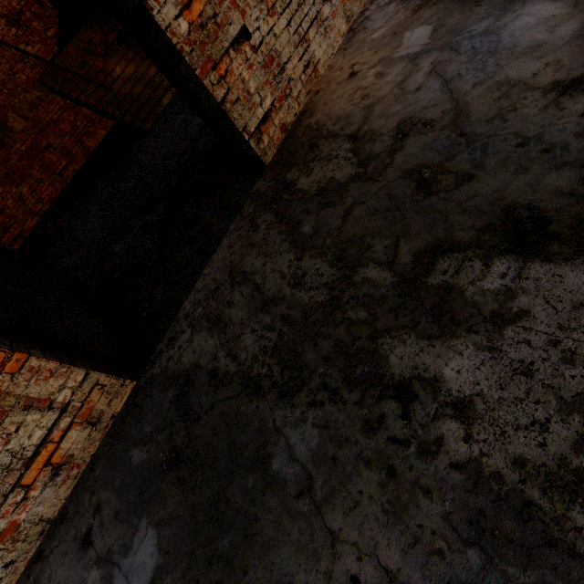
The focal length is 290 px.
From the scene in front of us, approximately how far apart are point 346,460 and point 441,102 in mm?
2445

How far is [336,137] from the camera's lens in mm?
2619

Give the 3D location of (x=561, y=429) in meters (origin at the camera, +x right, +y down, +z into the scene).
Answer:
(0.98, 0.50, 1.06)

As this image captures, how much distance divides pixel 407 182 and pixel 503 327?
3.66ft

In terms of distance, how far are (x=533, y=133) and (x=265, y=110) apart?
7.29 feet

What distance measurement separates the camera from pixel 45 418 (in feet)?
6.86

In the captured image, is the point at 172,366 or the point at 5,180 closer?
the point at 172,366

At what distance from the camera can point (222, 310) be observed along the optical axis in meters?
2.36

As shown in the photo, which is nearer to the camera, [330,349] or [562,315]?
[562,315]

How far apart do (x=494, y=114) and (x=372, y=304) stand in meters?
1.44

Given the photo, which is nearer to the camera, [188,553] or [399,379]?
[399,379]

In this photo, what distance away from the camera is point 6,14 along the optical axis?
7305 millimetres

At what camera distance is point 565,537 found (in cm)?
94

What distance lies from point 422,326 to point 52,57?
36.1ft

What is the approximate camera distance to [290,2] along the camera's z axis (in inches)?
111

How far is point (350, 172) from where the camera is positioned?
2297mm

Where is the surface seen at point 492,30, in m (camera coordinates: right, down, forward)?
(1.50, -1.96, 2.19)

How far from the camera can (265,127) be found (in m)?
2.92

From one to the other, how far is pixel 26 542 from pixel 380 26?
18.5ft

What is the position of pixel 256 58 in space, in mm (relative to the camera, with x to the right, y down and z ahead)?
(-323, -2144, 2686)

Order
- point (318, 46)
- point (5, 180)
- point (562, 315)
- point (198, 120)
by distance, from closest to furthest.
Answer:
point (562, 315) < point (318, 46) < point (198, 120) < point (5, 180)

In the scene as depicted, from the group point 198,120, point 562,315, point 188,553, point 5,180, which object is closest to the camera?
point 562,315

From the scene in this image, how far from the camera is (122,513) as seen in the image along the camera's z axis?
195cm
